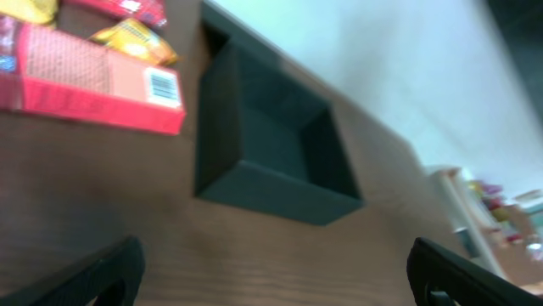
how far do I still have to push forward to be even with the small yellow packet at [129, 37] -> 0.243 m
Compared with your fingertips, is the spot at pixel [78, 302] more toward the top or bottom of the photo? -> Bottom
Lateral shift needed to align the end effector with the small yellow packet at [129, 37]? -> Left: 0.153 m
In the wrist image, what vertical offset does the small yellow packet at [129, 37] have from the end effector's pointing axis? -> Up: 0.054 m
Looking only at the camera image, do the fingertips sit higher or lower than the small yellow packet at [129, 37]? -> Lower
